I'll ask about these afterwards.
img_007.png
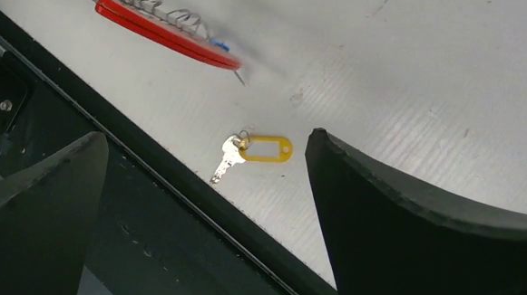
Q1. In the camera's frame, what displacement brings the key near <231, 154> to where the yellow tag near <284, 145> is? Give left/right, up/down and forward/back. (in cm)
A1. right by 4.6, then up by 1.1, then back by 1.7

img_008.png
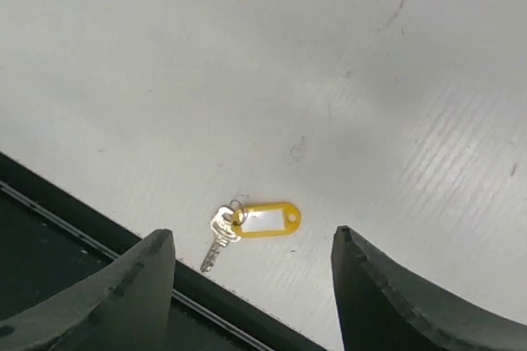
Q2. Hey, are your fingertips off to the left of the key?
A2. no

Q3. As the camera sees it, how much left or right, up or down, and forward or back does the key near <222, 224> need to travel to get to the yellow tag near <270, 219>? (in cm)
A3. right by 3.4, then up by 0.5, then back by 1.0

